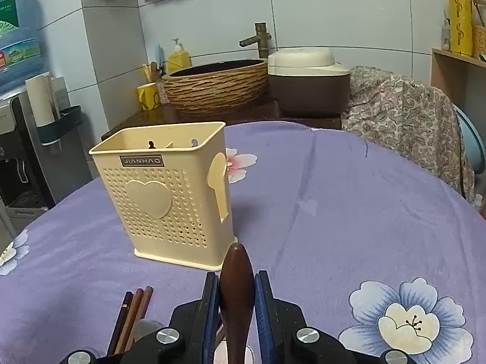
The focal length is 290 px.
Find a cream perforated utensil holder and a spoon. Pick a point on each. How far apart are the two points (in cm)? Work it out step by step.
Cream perforated utensil holder: pixel (163, 176), depth ≈ 27.0 cm
Spoon: pixel (236, 277), depth ≈ 12.1 cm
Gap across the image ≈ 9.1 cm
Depth gap = 27.0 - 12.1 = 14.9 cm
Straight-line distance = √(gap across the image² + depth gap²) = √(9.1² + 14.9²) = 17.5 cm
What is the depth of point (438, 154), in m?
0.699
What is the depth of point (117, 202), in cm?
31.8
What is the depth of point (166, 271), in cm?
33.8
